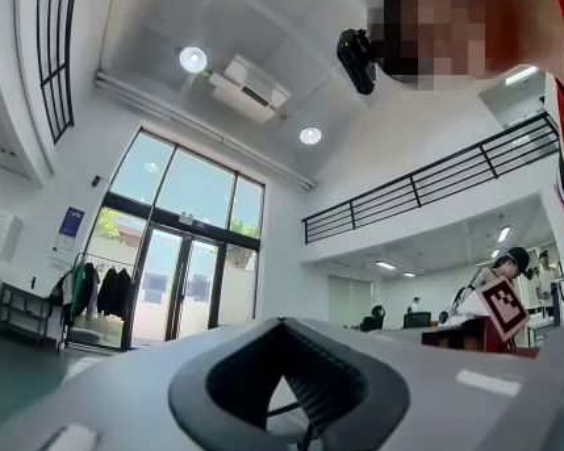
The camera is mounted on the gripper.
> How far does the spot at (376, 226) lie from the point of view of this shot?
The camera is 400.9 cm from the spot at (376, 226).
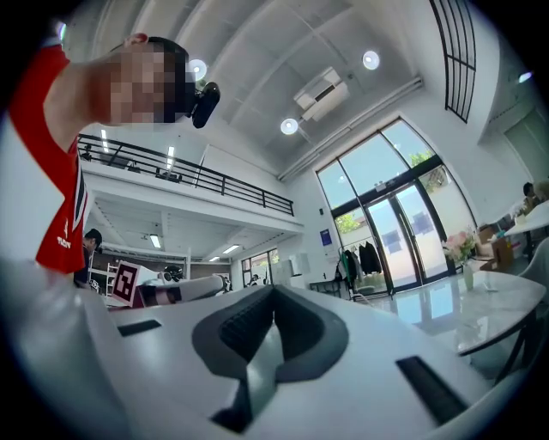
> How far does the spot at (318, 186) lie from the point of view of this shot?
The camera is 407.3 cm from the spot at (318, 186).
